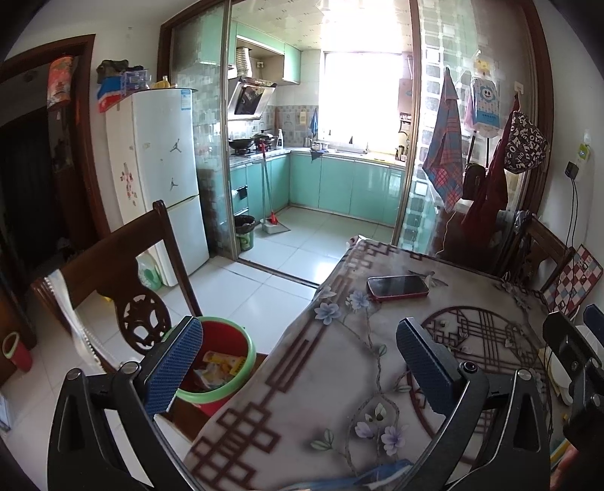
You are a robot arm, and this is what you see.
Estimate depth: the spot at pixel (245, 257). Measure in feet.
6.7 feet
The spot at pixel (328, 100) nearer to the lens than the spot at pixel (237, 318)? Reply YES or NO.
NO
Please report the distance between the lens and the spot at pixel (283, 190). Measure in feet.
9.4 feet
